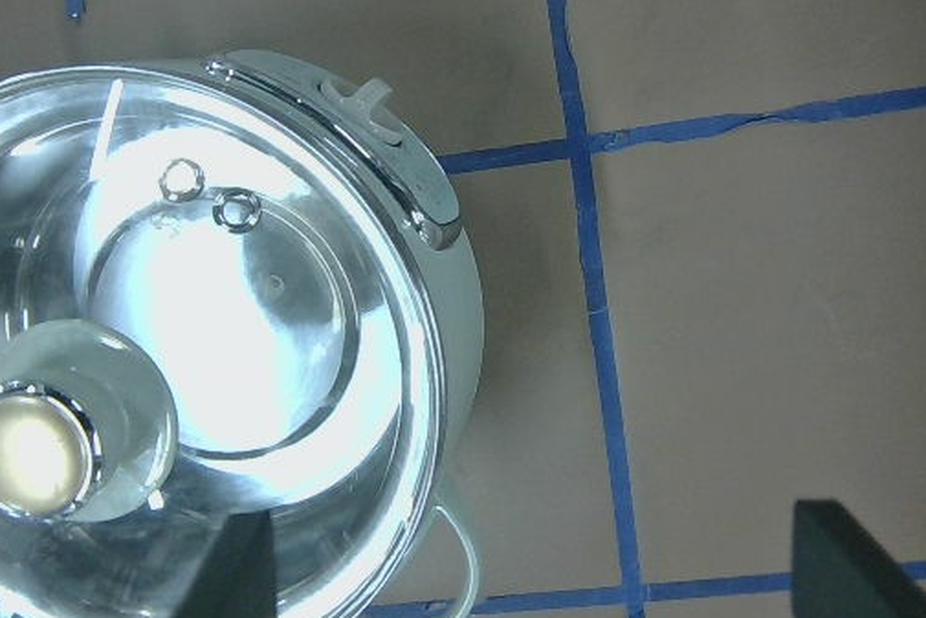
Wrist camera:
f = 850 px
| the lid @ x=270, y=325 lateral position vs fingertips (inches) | 4.1 to the left |
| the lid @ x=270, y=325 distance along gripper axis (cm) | 24.0 |
